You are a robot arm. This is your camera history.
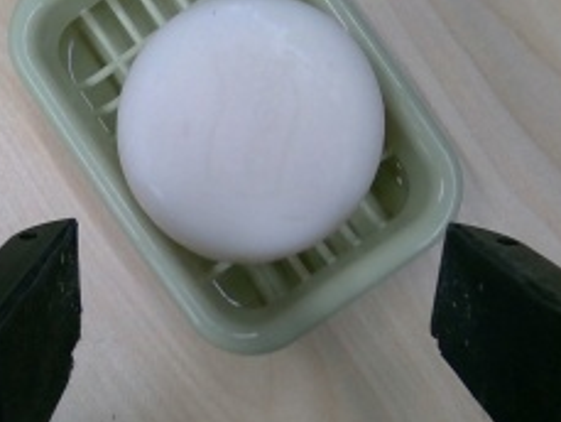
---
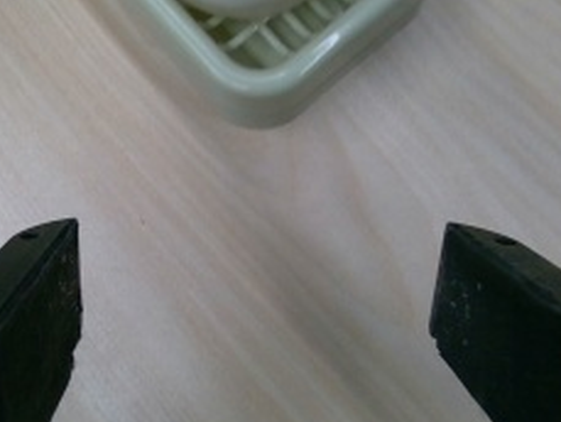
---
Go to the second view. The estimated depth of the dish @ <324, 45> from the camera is 16cm.
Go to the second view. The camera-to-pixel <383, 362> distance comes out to 18cm.
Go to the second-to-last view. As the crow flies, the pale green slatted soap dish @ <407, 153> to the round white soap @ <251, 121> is 5cm.
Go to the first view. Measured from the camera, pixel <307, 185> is 12cm away.
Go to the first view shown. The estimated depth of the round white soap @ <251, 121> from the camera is 12cm.
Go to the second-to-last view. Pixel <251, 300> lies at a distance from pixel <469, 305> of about 8cm.
